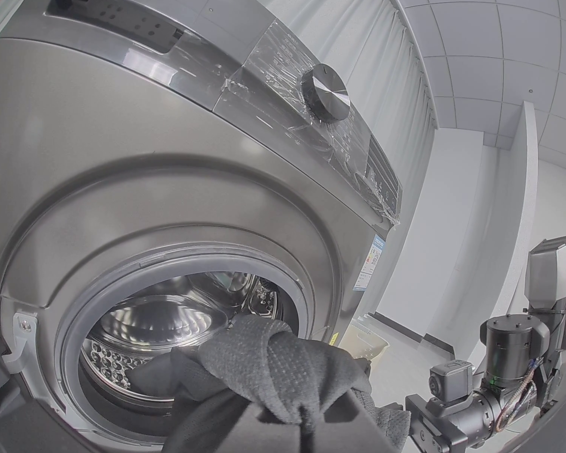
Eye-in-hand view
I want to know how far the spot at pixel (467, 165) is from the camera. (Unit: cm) It's about 184.7 centimetres away.
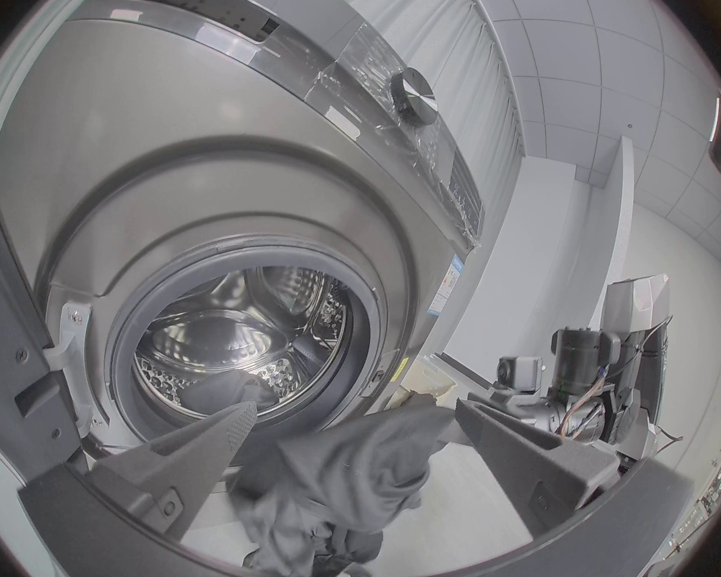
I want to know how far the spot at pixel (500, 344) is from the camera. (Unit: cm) It's about 206.1 centimetres away.
